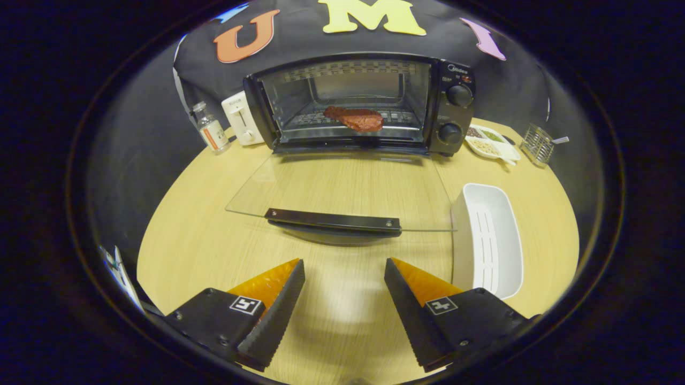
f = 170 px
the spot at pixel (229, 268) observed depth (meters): 0.164
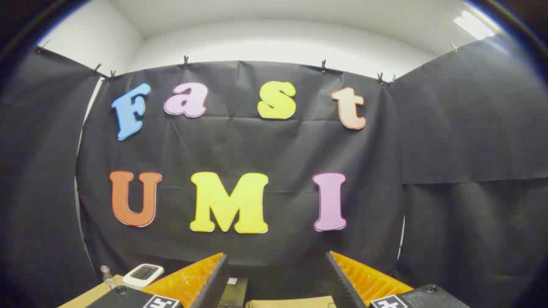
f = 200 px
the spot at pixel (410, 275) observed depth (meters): 0.604
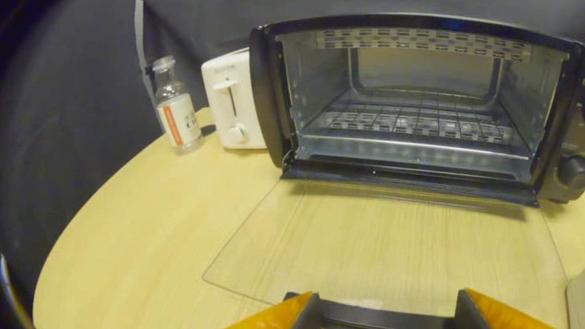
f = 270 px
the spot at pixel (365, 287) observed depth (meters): 0.183
